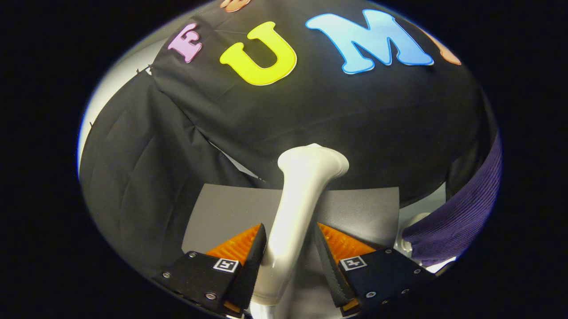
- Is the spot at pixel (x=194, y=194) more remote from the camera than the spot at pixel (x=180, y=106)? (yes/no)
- Yes
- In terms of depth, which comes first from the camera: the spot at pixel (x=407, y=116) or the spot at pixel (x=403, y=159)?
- The spot at pixel (x=407, y=116)
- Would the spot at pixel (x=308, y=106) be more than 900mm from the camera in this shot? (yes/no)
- No
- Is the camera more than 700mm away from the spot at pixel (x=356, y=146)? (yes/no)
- No
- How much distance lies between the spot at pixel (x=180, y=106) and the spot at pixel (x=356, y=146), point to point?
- ~982mm
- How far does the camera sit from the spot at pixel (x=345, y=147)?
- ~550mm
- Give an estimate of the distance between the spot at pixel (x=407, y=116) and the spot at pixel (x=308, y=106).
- ~379mm
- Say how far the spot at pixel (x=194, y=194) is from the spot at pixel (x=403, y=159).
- ~1181mm
